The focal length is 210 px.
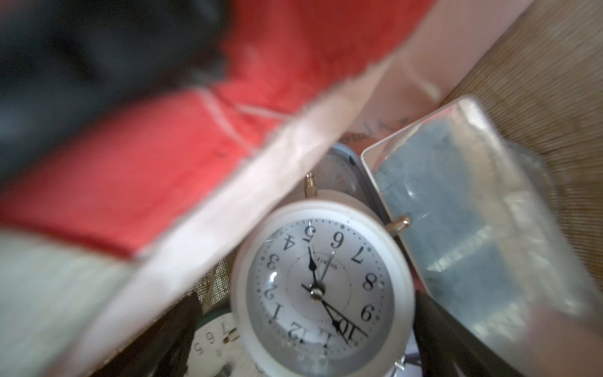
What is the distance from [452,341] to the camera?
0.066m

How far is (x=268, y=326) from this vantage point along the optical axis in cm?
9.0

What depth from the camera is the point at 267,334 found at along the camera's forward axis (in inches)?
3.46

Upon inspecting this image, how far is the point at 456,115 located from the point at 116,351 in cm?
20.3

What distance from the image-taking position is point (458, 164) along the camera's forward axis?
0.448 ft

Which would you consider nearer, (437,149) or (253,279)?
(253,279)

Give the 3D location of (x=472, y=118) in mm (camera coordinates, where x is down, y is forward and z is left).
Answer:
(-42, 138, -113)

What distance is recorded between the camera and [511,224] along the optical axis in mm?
126

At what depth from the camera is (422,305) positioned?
0.083 m

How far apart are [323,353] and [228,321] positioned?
0.076 m

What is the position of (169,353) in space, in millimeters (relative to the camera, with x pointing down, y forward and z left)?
(61, 83, 52)

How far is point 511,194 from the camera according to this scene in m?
0.127

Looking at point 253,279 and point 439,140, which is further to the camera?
point 439,140

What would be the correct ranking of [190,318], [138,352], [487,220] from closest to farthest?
[138,352]
[190,318]
[487,220]

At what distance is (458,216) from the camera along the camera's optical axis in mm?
132

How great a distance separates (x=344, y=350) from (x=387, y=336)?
0.72 inches
